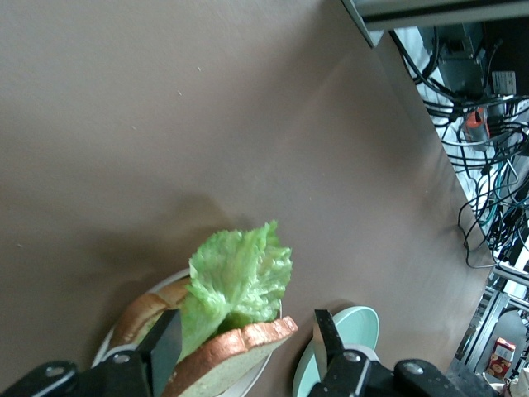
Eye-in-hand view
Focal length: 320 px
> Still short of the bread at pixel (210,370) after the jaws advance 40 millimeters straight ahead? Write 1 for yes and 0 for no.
1
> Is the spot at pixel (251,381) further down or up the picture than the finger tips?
down
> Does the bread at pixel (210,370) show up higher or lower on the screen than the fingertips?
lower
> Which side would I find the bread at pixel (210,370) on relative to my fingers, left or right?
left
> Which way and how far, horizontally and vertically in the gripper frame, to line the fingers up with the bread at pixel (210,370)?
31 millimeters to the left and 63 millimeters down
